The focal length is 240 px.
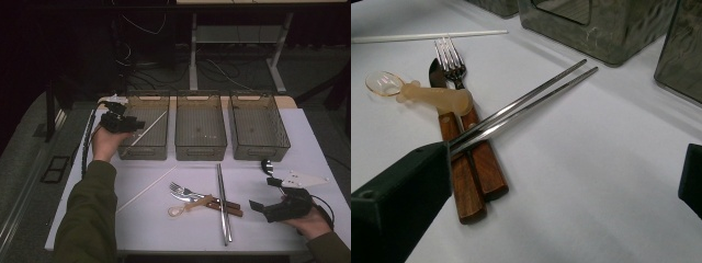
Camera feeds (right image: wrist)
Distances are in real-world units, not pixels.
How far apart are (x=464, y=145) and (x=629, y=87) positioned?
14.3cm

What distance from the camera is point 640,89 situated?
0.641 feet

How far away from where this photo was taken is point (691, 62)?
0.532 feet

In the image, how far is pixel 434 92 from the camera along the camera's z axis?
0.197 meters

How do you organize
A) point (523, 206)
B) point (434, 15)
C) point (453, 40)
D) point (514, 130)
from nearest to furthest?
point (523, 206)
point (514, 130)
point (453, 40)
point (434, 15)

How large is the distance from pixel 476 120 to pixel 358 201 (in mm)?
136

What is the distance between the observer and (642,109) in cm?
18.1

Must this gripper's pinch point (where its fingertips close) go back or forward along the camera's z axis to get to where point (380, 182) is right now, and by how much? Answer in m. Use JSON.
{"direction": "back", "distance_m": 0.046}

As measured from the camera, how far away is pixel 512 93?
0.714 feet

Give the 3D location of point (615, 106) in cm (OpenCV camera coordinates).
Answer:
(7.2, -2.0, 18.7)

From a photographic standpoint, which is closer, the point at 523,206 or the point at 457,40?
the point at 523,206

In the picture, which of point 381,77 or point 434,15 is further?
point 434,15

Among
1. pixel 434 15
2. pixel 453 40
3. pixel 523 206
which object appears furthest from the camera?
pixel 434 15

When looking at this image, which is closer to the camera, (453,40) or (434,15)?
(453,40)

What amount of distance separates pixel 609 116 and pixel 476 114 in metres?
0.106

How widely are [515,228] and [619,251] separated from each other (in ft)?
0.188

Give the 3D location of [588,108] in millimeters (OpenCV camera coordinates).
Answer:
(50, -19, 191)

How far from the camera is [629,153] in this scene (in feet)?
0.511

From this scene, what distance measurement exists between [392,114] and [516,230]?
16.4 cm

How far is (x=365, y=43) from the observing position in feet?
1.117

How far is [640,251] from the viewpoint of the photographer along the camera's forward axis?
0.385ft

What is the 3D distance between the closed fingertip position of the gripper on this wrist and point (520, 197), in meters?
0.055

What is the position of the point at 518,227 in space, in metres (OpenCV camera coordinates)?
(-0.005, 0.055, 0.137)

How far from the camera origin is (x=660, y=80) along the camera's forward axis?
7.51 inches

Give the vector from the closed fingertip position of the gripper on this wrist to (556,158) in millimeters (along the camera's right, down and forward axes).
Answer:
(5, 12, 52)

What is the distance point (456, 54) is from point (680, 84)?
0.731ft

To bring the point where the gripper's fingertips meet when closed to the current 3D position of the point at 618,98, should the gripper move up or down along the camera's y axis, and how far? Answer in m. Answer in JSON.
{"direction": "up", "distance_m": 0.034}
